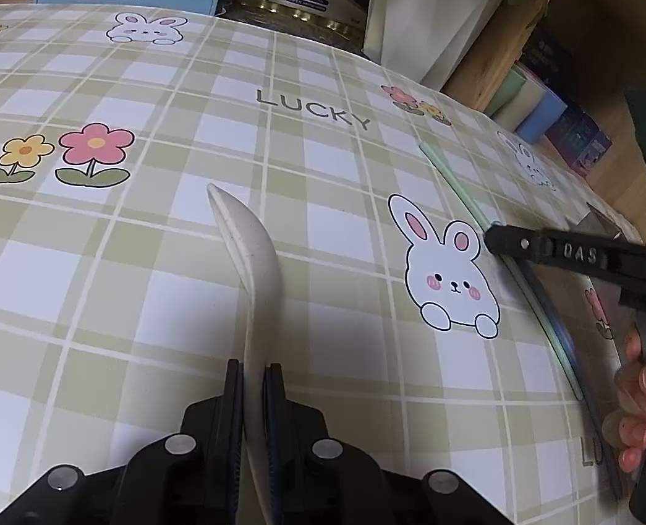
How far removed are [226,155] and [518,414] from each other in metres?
0.210

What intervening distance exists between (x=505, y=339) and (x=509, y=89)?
42.3 centimetres

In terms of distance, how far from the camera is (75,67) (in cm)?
20.5

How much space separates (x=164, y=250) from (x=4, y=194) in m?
0.086

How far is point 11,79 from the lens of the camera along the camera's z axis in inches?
6.89

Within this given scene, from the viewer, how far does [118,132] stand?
17.9 centimetres

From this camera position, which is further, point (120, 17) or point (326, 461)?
point (120, 17)

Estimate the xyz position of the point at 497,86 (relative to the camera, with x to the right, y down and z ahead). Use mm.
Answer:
(239, -227, 427)

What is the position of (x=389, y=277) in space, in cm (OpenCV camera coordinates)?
(3.3, 0.7, 18.8)

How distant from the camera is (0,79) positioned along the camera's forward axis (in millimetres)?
172

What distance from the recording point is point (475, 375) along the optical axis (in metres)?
0.173

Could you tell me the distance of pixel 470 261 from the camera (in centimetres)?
22.8

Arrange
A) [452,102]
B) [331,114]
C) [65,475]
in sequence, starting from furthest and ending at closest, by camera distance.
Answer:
[452,102], [331,114], [65,475]

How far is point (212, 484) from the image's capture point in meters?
0.063

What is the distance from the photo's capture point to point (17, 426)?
0.082 metres

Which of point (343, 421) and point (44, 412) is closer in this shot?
point (44, 412)

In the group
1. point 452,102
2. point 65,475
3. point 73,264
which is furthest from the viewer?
point 452,102

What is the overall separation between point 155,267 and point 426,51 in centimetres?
43.3

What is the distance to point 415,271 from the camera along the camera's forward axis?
19.9 cm

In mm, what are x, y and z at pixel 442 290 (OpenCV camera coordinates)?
(65, 15, 199)

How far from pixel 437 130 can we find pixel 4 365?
370mm

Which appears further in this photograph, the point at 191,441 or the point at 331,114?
the point at 331,114

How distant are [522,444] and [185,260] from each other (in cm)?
18.6
